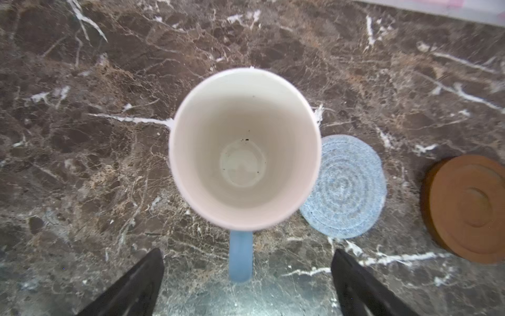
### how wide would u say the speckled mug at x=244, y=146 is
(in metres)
0.079 metres

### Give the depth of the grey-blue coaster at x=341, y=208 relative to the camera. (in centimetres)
19.6 centimetres

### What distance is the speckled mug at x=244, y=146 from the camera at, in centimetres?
20.1 centimetres

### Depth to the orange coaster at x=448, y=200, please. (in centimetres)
19.5 centimetres

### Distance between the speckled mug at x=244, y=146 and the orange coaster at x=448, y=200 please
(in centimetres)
23.2 centimetres

